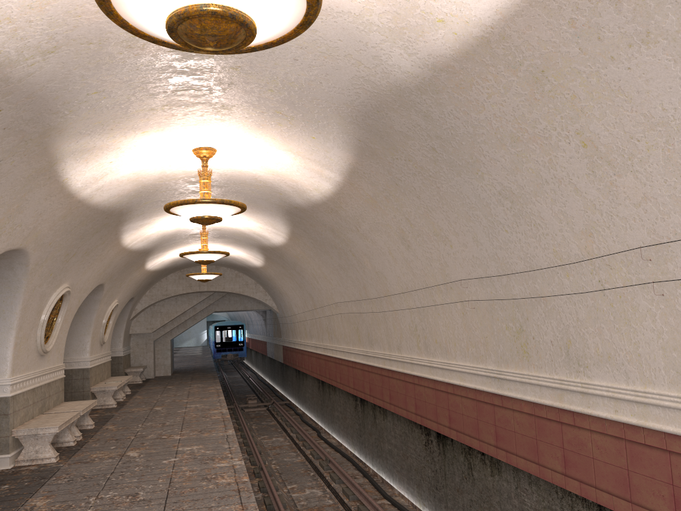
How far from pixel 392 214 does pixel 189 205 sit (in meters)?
2.40

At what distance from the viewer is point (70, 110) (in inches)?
203

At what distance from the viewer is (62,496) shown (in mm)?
6583

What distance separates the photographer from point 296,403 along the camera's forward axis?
19999 millimetres

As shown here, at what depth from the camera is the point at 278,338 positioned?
76.4 ft

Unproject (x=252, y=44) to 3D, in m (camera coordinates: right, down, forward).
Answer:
(-0.44, -1.06, 2.95)

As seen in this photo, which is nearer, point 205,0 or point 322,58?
point 205,0

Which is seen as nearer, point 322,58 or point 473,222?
point 322,58

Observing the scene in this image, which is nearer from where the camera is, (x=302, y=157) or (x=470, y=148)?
(x=470, y=148)

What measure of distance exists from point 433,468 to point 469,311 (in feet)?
9.33

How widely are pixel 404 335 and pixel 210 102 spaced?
14.9 ft

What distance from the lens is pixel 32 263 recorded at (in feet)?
25.8

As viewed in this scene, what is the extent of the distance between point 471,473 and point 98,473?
15.5 feet

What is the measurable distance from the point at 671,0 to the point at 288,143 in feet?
15.3

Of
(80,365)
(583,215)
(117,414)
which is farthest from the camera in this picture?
(80,365)

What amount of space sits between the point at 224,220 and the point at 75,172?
18.9ft

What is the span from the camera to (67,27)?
394 cm

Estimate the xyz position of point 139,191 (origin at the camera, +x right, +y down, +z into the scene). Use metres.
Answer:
(-2.95, -0.94, 8.64)

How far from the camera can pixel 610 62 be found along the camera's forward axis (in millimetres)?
3203

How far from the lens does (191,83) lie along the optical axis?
17.6ft

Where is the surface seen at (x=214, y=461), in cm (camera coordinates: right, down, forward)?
(-170, 277, 794)

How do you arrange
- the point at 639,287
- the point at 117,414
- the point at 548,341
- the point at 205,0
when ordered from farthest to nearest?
the point at 117,414, the point at 548,341, the point at 639,287, the point at 205,0

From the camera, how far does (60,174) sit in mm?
6354
